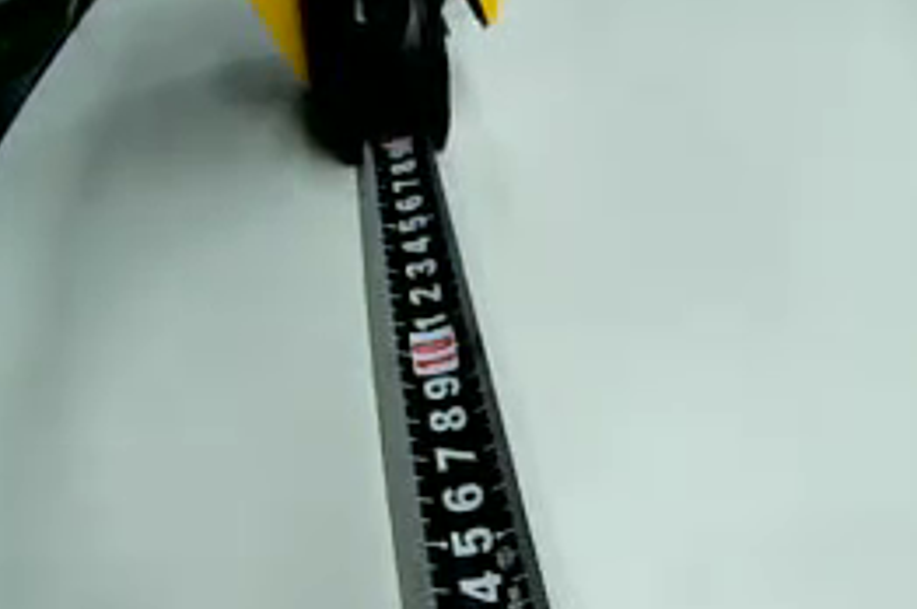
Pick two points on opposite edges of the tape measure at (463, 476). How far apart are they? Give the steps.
Physical size ≈ 2.7 cm
Opposite edges: (389, 495), (508, 465)
Apparent size = √((508 − 389)² + (495 − 465)²) = 123 px
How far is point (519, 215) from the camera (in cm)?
21.9
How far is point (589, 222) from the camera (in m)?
0.216
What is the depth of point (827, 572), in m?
0.147
